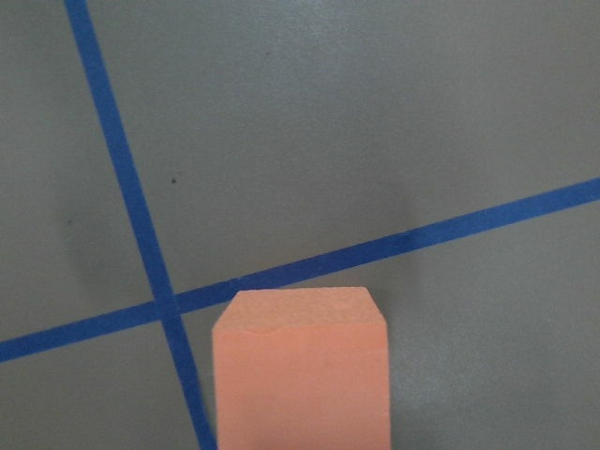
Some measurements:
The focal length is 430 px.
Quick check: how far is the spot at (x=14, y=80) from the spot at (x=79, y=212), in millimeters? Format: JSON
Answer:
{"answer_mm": 69}
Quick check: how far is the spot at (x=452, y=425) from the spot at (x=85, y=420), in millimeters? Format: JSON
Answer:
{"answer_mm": 181}
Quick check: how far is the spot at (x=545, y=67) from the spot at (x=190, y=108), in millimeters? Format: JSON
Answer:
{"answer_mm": 165}
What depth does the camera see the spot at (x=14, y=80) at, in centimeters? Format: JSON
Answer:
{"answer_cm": 20}
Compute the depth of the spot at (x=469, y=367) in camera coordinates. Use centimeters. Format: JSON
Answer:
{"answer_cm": 21}
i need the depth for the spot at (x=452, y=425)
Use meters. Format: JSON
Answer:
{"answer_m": 0.21}
